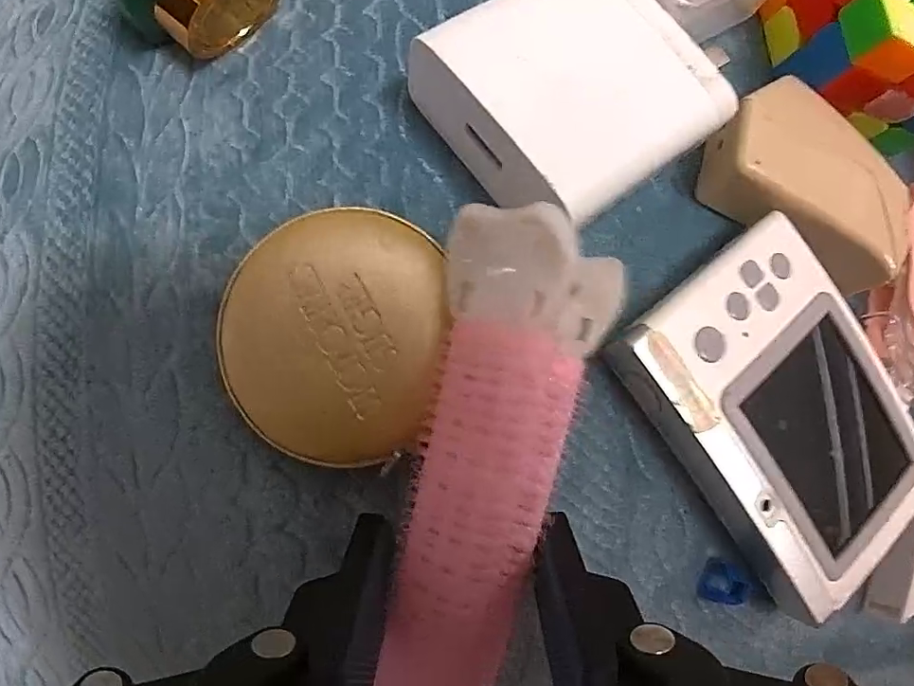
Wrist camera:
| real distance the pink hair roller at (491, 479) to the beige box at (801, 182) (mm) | 99 |
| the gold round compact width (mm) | 44 |
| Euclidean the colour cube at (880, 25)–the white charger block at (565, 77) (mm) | 84 |
